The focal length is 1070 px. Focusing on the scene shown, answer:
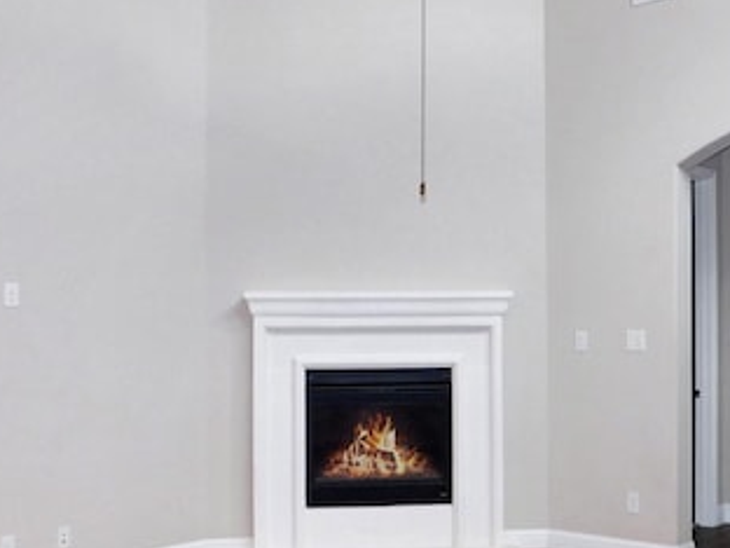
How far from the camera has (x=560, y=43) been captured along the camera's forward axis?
6.47m

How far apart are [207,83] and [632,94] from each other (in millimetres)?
2531

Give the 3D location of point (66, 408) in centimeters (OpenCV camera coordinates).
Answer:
(-154, 70, 589)

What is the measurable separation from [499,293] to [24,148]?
273cm

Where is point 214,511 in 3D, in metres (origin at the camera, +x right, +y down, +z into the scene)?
(-0.86, 1.37, 6.47)

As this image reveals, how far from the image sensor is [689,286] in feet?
20.0

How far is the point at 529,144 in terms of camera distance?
6521 millimetres

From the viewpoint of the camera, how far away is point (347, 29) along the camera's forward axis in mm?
6492

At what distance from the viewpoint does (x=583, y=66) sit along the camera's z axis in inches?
251

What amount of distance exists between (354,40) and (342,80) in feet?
0.84

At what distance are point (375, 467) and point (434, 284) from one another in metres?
1.13

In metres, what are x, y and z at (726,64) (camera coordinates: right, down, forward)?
(2.00, -1.16, 5.73)

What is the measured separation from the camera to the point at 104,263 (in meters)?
6.04

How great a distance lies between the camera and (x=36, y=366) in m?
5.76

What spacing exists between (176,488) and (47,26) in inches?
104

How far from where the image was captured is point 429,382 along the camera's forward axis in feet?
21.1

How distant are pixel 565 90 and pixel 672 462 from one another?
2.30 m

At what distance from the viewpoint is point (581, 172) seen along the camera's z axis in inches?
251
